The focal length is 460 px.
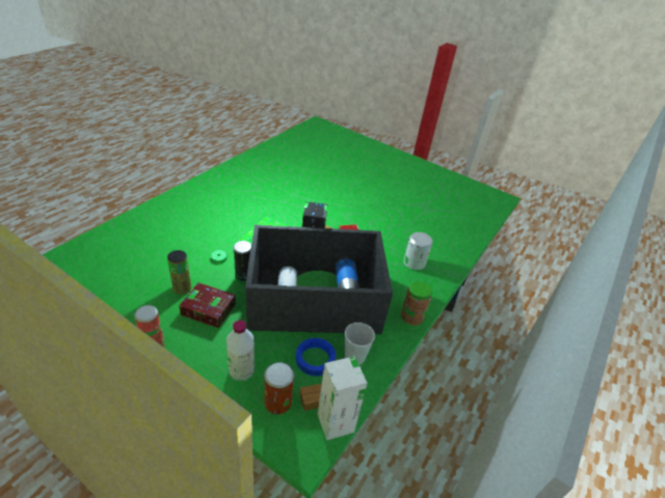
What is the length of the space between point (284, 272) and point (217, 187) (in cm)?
60.8

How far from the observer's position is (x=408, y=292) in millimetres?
1295

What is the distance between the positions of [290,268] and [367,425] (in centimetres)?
87.0

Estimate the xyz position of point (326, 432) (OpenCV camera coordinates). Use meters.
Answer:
(-0.013, 0.416, 1.039)

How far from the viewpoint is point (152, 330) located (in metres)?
1.123

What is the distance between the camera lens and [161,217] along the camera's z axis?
160.3 cm

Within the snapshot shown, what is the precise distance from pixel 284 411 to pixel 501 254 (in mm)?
2085

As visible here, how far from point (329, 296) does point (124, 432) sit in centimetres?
58.0

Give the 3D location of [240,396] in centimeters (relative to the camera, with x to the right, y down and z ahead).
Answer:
(-22.4, 36.0, 111.5)

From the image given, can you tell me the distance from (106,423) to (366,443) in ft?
4.008

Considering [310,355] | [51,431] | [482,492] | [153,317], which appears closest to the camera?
[482,492]

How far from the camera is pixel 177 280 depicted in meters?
1.302

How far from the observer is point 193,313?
1259 mm

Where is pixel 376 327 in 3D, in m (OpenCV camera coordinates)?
(0.124, 0.220, 1.283)

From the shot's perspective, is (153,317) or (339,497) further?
(339,497)

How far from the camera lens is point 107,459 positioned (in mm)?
1001

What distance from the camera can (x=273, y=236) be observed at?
1369mm

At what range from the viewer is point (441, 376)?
6.827ft

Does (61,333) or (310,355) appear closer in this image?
(61,333)

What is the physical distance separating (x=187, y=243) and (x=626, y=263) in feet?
4.016

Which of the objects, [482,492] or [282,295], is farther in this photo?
[282,295]

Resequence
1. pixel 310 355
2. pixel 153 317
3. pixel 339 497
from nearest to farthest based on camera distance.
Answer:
pixel 153 317 < pixel 310 355 < pixel 339 497

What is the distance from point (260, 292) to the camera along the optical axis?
1170 mm
